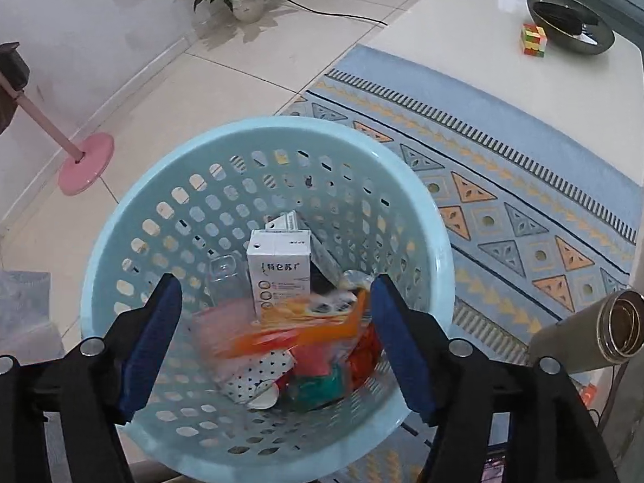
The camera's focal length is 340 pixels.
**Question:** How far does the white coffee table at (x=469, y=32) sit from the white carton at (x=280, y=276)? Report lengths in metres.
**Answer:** Looks like 0.716 metres.

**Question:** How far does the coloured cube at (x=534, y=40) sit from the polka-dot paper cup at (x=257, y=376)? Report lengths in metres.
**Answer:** Looks like 0.802 metres.

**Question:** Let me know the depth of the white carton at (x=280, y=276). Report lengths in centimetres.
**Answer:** 27.9 centimetres.

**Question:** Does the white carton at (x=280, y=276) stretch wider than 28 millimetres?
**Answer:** Yes

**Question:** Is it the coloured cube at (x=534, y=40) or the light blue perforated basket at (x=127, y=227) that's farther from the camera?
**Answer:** That would be the coloured cube.

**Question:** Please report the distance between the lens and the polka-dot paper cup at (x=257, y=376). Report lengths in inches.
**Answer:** Close to 11.2 inches.

